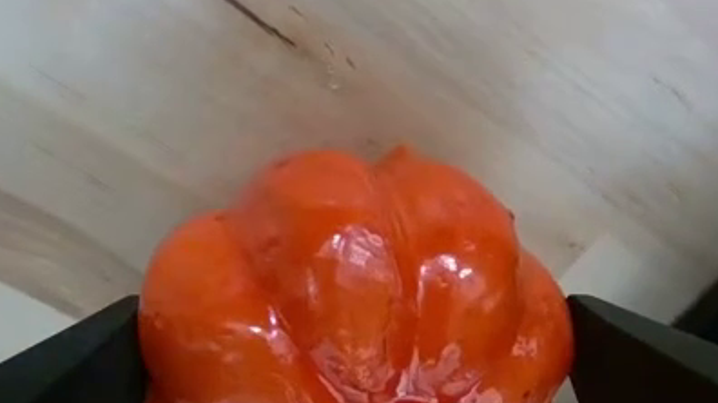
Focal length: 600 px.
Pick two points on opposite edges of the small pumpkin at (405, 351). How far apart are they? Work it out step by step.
Actual span ≈ 6.7 cm
Opposite edges: (144, 355), (570, 350)
Span in pixels = √((570 - 144)² + (355 - 350)²) = 426 px
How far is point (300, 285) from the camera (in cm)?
8.1
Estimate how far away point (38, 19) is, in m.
0.106
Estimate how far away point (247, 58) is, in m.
0.112
